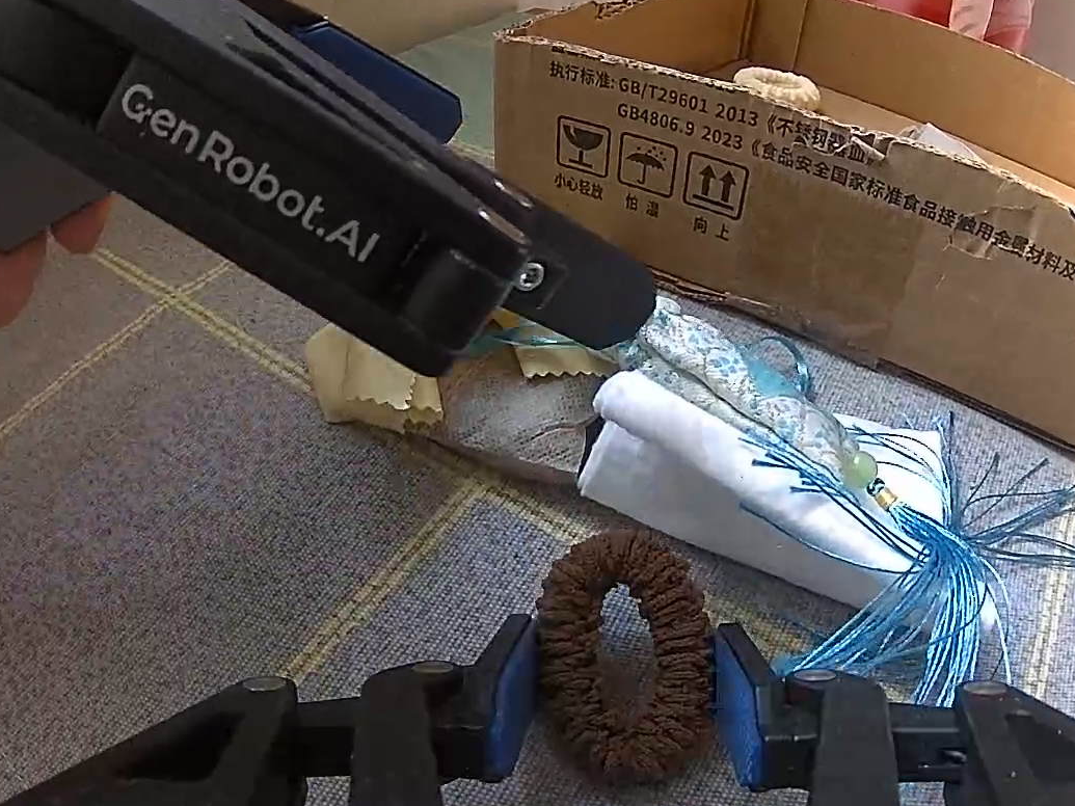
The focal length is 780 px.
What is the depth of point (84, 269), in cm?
25.1
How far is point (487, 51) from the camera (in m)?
0.425
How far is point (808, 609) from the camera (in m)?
0.182
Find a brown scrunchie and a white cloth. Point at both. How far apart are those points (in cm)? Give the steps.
Brown scrunchie: pixel (643, 742), depth ≈ 13.7 cm
White cloth: pixel (666, 464), depth ≈ 17.6 cm
Gap across the image ≈ 5.2 cm
Depth gap = 17.6 - 13.7 = 3.9 cm
Distance = √(gap across the image² + depth gap²) = √(5.2² + 3.9²) = 6.5 cm
